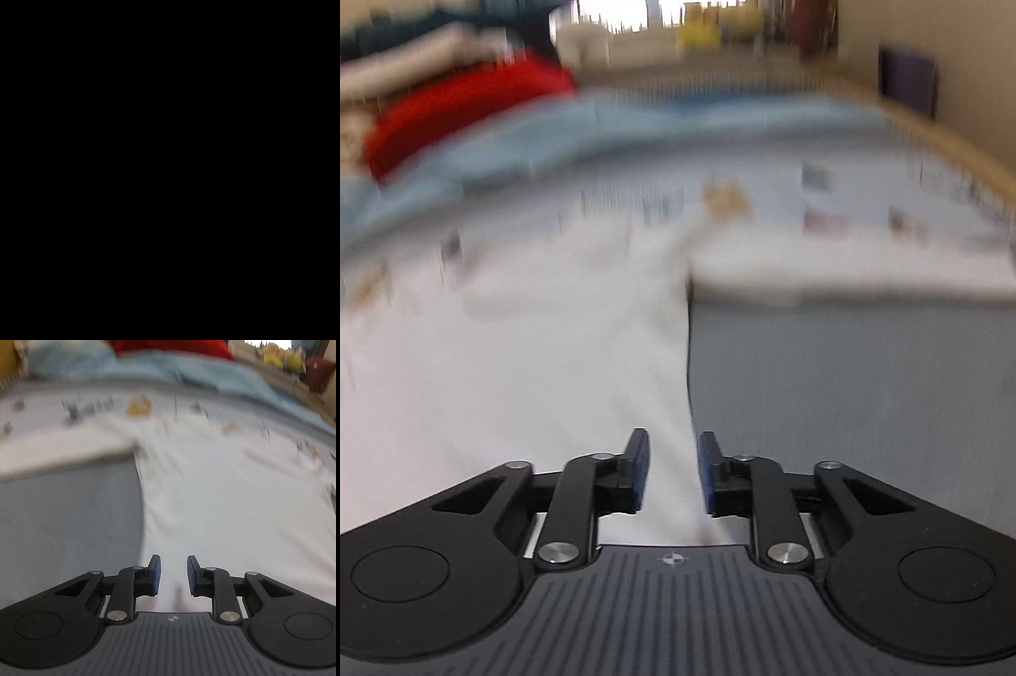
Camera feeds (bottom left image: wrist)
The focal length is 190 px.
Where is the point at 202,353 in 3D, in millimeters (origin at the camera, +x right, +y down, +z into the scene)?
(135, -655, 611)

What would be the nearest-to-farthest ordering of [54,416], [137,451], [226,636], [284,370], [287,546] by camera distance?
[226,636] → [287,546] → [137,451] → [54,416] → [284,370]

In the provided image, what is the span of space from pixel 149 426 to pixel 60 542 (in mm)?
321

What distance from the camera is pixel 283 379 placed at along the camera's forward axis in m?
1.007

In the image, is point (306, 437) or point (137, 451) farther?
point (306, 437)

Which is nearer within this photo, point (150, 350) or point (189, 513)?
point (189, 513)

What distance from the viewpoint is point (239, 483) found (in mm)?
354

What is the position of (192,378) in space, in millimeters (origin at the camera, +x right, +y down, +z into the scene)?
(91, -514, 637)

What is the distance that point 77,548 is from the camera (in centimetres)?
23.4

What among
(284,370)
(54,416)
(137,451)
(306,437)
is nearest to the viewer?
(137,451)

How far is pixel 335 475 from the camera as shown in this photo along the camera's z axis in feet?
1.580

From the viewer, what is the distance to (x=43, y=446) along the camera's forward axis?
0.342m

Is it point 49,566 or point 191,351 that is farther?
point 191,351

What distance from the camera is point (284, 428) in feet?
1.930

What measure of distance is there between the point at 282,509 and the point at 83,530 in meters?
0.351

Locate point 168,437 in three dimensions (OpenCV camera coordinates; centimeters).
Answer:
(-0.1, -15.6, 40.8)

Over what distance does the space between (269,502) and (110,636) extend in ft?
1.179

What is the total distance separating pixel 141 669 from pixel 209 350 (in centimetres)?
92.1

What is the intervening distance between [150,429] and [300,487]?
38.4 centimetres

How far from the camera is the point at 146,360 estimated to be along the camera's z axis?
63.7 centimetres

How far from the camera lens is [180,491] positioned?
0.319 m

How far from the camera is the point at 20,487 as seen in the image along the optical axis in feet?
0.903

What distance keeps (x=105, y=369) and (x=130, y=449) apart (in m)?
0.563
